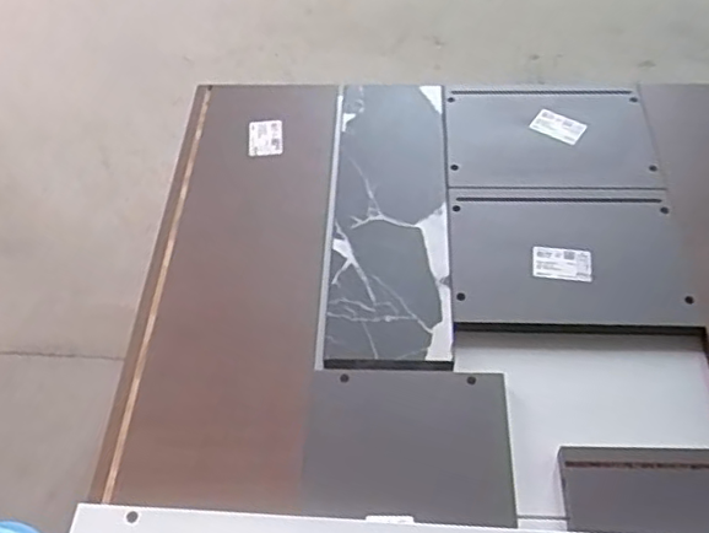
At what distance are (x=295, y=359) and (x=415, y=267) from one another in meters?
0.168

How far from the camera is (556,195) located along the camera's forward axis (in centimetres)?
86.4

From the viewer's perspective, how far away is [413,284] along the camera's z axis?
0.777 m

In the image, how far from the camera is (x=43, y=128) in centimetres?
159.1

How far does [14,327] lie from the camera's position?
1.219 m

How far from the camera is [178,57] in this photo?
5.465 feet

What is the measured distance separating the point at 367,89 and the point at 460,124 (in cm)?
14.0

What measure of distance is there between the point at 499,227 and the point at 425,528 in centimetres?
36.0

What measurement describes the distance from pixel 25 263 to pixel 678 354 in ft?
3.636

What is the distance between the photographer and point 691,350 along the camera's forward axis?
739 millimetres

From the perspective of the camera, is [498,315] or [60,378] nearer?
[498,315]

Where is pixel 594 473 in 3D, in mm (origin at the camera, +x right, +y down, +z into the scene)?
(215, 185, 652)

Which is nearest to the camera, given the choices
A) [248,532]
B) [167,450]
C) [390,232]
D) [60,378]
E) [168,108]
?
[248,532]

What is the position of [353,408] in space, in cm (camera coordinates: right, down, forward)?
(-0.1, 13.5, 69.4)

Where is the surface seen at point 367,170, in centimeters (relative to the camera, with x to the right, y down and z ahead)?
(1.6, -11.7, 88.2)

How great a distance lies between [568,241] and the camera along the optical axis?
81.1 centimetres

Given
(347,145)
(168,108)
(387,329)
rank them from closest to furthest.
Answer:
(387,329) → (347,145) → (168,108)

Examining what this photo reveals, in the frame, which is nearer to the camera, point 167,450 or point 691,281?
point 167,450

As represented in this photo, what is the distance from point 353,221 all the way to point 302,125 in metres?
0.171

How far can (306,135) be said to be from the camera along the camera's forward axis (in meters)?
0.918

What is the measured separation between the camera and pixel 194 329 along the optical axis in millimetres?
756

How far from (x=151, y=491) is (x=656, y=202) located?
0.630 m

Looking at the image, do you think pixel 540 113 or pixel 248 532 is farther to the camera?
pixel 540 113
